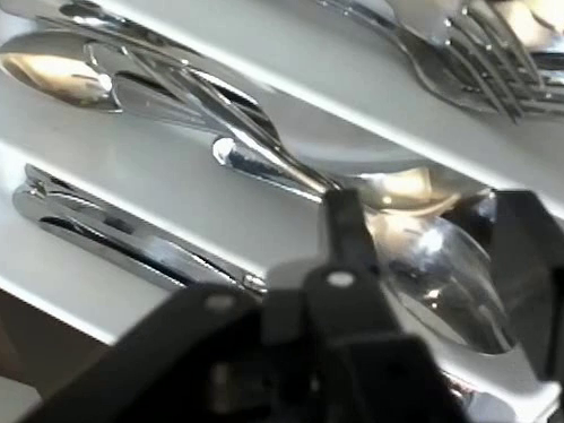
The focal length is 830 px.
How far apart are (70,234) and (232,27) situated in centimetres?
18.6

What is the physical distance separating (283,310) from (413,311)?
8.35 inches

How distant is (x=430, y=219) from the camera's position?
1.033ft

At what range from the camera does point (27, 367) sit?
550mm

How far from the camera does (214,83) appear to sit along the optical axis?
0.318m

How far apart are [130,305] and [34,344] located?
143mm

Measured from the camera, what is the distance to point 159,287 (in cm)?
42.0

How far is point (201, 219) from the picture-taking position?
344 mm

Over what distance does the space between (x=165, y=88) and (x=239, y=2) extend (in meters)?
0.064

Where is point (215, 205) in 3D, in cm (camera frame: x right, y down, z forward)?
(-2.8, -0.3, 34.8)

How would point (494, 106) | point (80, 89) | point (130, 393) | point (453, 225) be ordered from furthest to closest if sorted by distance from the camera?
1. point (80, 89)
2. point (453, 225)
3. point (494, 106)
4. point (130, 393)

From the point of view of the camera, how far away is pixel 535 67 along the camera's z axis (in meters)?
0.267

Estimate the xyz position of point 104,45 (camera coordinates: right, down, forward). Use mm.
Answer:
(-72, -68, 335)

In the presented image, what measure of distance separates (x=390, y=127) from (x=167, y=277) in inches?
7.08

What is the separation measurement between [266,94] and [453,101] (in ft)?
0.247

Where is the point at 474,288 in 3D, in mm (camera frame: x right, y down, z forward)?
(72, 29, 314)

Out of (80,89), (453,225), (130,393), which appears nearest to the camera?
(130,393)

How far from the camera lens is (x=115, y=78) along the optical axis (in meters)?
0.343

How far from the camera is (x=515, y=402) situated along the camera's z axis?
32.2 centimetres

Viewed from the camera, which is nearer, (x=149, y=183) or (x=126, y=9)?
(x=126, y=9)

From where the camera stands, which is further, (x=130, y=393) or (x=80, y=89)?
(x=80, y=89)

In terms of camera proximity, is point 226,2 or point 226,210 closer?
point 226,2

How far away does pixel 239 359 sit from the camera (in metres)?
0.117
